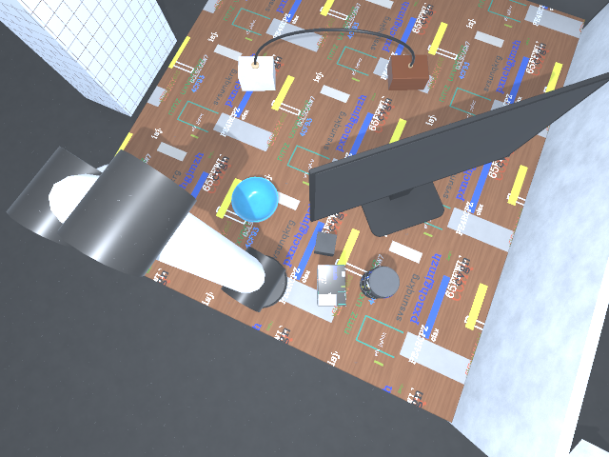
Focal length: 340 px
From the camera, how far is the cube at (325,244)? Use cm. 91.0cm
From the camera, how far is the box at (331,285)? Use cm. 77.8cm
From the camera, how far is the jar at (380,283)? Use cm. 79.0cm
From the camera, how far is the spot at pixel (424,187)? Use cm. 98.4cm
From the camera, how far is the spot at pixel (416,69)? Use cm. 100.9cm
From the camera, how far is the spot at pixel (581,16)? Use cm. 109.7cm
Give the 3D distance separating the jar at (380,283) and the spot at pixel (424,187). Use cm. 35.8cm
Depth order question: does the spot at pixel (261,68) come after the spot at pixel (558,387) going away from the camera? yes
